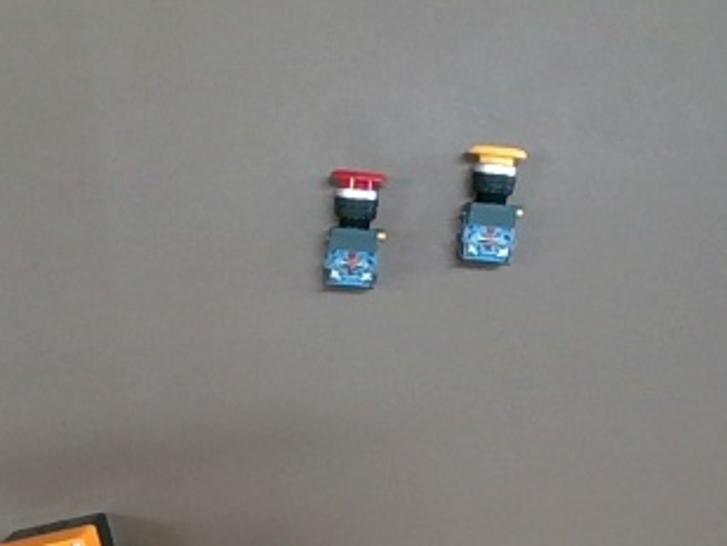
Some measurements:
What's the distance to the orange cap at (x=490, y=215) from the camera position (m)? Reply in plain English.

Maybe 0.616 m.

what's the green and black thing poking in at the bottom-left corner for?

It's orange and black, not green; use unclear

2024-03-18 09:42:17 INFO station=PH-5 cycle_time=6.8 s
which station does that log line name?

PH-5

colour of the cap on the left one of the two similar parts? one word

Red

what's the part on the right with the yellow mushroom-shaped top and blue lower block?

It's a mushroom-head push button switch.

